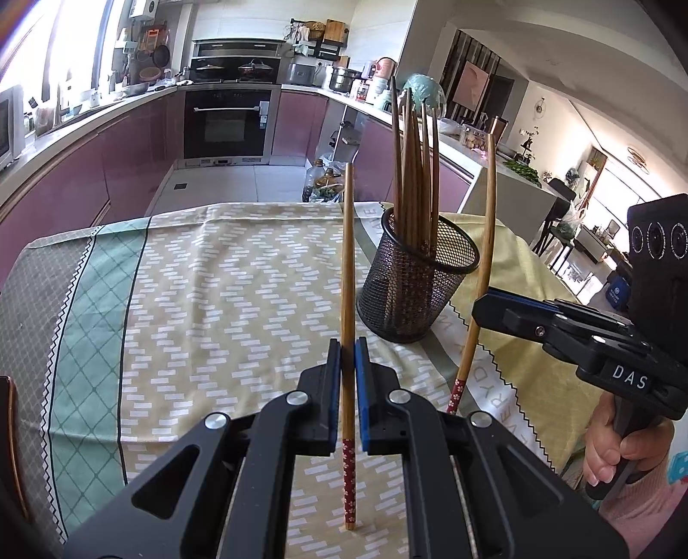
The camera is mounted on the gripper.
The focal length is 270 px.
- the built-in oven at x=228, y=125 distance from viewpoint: 71.5 inches
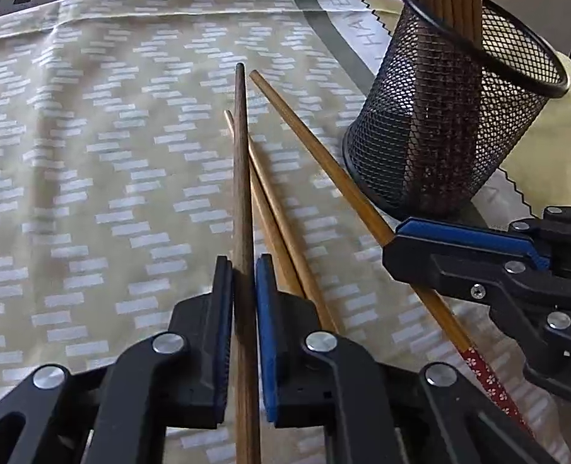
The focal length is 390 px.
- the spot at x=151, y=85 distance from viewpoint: 7.9 inches
